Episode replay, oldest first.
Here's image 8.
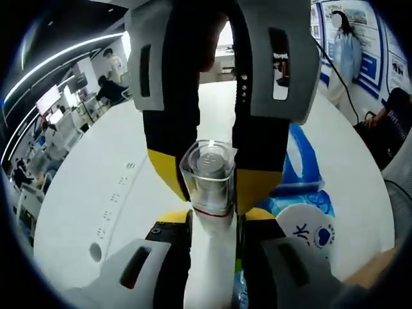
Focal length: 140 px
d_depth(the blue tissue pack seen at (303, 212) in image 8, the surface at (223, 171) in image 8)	2.7 centimetres.
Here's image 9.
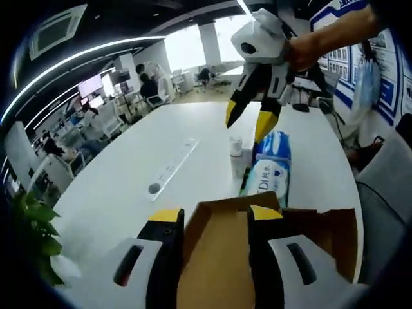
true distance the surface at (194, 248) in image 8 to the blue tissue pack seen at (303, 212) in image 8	13.3 centimetres.
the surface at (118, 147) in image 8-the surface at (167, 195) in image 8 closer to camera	The surface at (167, 195) in image 8.
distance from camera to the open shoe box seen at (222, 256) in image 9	17.1 centimetres.
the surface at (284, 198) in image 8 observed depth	11.8 centimetres.
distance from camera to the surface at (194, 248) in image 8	14.0 centimetres.
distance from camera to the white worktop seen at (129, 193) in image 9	36.2 centimetres.
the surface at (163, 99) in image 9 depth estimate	278.7 centimetres.
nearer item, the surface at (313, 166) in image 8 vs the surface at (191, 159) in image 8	The surface at (191, 159) in image 8.
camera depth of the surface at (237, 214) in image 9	22.2 centimetres.
